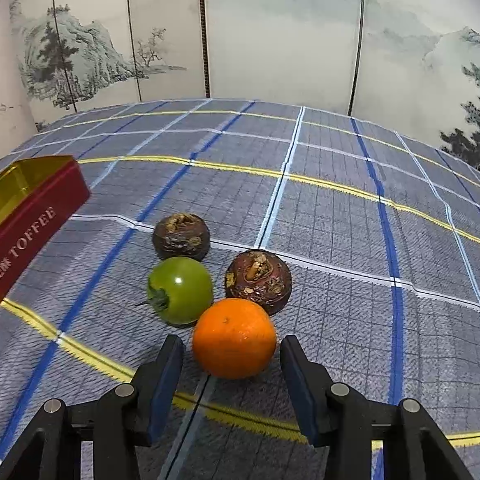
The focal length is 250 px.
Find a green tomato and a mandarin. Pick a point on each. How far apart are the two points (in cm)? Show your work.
Green tomato: pixel (178, 289), depth ≈ 12.3 cm
Mandarin: pixel (235, 332), depth ≈ 10.4 cm
Offset in the image plane ≈ 3.3 cm
Depth offset = 12.3 − 10.4 = 1.9 cm
Distance = √(offset in the image plane² + depth offset²) = √(3.3² + 1.9²) = 3.8 cm
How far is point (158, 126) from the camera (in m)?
0.36
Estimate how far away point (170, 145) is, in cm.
30.1
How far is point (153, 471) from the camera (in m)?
0.09
